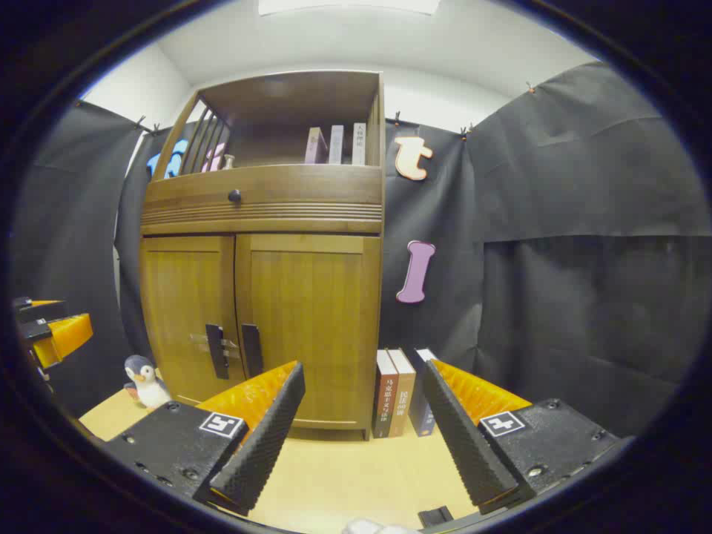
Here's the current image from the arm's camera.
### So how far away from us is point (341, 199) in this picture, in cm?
41.8 centimeters

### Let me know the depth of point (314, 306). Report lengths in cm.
42.4 centimeters

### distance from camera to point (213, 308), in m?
0.410 meters

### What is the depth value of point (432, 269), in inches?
39.5 inches

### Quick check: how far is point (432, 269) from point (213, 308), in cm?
86.5 centimeters

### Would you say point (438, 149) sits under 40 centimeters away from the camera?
no

